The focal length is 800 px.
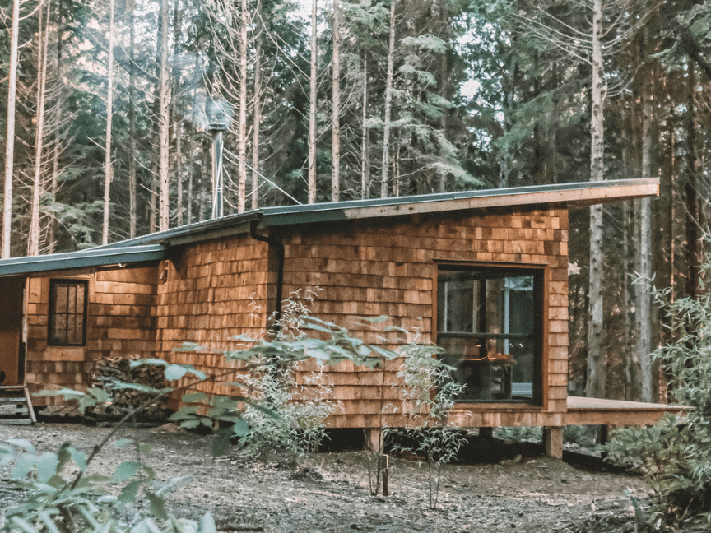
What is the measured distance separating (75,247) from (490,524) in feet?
68.6

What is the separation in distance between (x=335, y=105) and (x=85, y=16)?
32.1 ft

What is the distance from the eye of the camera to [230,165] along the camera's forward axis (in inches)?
934

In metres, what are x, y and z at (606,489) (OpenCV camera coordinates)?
(2.79, 2.50, 9.31)

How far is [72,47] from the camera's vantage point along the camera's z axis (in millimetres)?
26295

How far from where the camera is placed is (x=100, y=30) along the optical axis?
2650 centimetres

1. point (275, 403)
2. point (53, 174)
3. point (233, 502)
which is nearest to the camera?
point (233, 502)

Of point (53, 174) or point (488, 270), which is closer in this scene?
point (488, 270)

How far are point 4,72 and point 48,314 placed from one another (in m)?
13.9

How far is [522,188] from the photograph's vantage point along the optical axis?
9977 millimetres

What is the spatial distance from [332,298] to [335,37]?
534 inches

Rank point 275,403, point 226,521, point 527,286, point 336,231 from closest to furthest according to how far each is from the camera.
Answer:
point 226,521 → point 275,403 → point 336,231 → point 527,286

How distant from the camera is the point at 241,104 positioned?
20960 mm

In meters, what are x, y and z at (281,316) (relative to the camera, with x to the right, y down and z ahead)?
(-0.86, 0.57, 9.21)

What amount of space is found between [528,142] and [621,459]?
13090 mm

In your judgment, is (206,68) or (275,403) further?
(206,68)

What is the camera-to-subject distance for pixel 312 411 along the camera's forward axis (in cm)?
853

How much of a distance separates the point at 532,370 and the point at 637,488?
2.50 meters

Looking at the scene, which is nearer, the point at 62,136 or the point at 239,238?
the point at 239,238

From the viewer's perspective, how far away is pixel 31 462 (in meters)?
1.88

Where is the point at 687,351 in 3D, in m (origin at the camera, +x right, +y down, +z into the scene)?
(2.12, 0.55, 5.38)

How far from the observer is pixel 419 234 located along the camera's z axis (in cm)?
1009

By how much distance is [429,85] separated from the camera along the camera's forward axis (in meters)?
23.9
